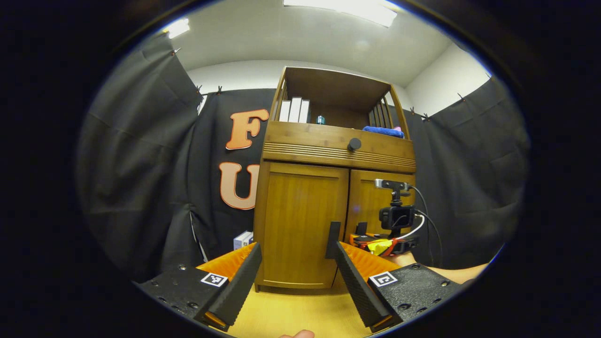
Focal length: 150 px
Query: Checking: how far is the shoe cabinet seen at (324, 188) from my camera right now?
Result: 0.44 m
Query: Checking: how far is point (215, 212) from my camera right now?
Result: 0.88 m
Query: Checking: how far is point (302, 136) from my camera right now?
Result: 0.47 m
Query: Checking: how far is point (372, 211) from my camera right now?
Result: 0.44 m
